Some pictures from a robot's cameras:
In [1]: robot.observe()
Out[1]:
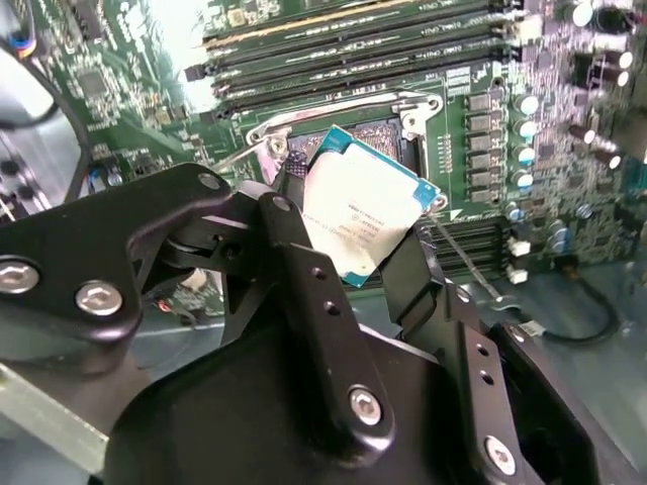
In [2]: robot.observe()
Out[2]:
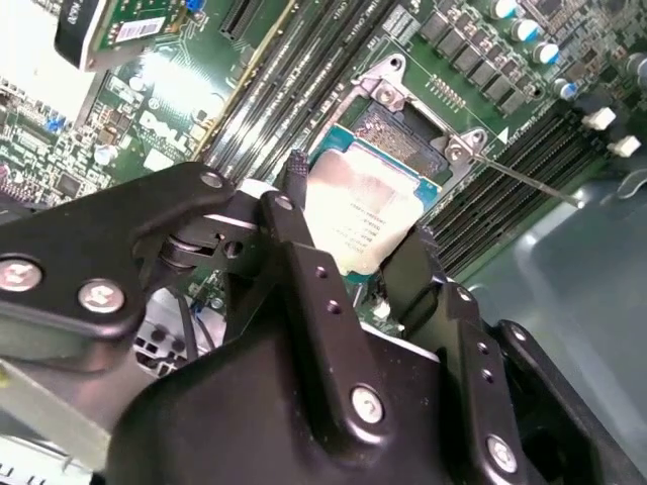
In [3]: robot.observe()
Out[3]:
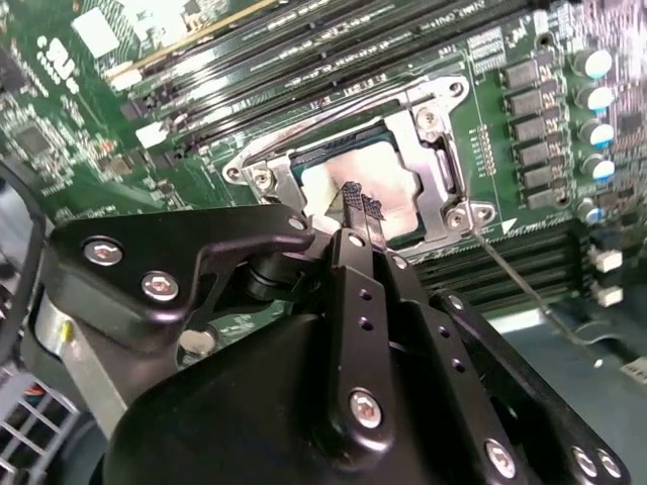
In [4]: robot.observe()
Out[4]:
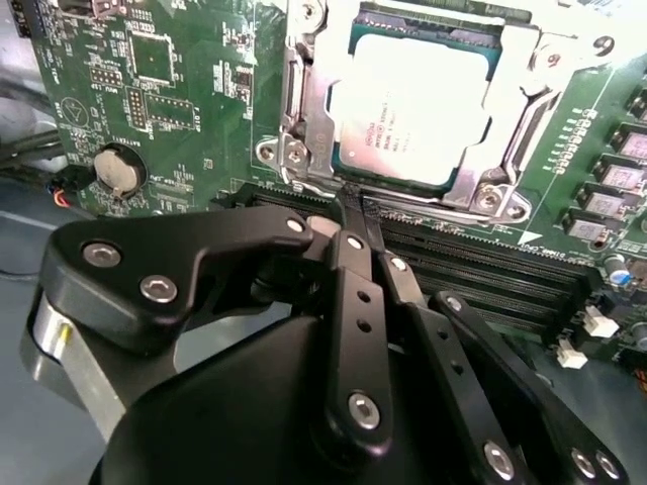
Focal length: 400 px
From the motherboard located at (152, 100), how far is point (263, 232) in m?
0.088 metres.

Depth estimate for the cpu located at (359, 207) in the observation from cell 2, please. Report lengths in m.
0.142 metres.

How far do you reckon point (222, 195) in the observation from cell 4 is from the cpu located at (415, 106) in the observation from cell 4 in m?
0.088 metres.

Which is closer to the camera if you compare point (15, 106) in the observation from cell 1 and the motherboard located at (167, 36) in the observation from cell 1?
The motherboard located at (167, 36) in the observation from cell 1.

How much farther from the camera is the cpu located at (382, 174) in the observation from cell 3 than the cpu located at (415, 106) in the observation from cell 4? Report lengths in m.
0.036 metres.

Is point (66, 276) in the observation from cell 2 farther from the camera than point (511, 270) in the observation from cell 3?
No.

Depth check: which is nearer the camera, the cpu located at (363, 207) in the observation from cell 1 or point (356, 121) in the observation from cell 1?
The cpu located at (363, 207) in the observation from cell 1.

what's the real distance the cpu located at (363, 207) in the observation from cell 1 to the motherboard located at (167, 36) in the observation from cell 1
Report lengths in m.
0.133 metres.

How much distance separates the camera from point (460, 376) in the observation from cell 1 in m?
0.082 metres.

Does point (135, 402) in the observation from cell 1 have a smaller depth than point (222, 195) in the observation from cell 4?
Yes.

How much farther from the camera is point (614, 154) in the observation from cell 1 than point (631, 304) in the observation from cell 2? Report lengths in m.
0.045 metres.

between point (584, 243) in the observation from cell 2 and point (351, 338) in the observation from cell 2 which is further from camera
Point (584, 243) in the observation from cell 2.

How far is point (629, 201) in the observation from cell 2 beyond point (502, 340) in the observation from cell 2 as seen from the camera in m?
0.079 metres.

